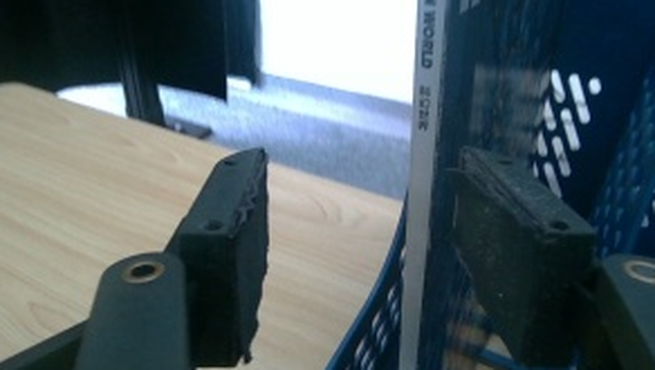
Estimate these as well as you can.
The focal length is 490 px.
Question: How much distance separates the camera from the surface at column 178, row 288?
Answer: about 6cm

Question: Between the surface at column 597, row 50 and the surface at column 261, row 113, which is nearer the lens?
Answer: the surface at column 597, row 50

Question: the surface at column 368, row 321 further from lens than the surface at column 227, row 142
True or false?
Answer: false

